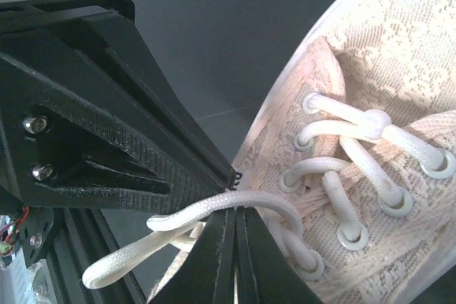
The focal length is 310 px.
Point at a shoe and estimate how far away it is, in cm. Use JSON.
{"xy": [364, 139], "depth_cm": 9.8}
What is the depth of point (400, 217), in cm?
8.6
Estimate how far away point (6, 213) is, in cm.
35.3
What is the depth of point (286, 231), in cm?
9.1
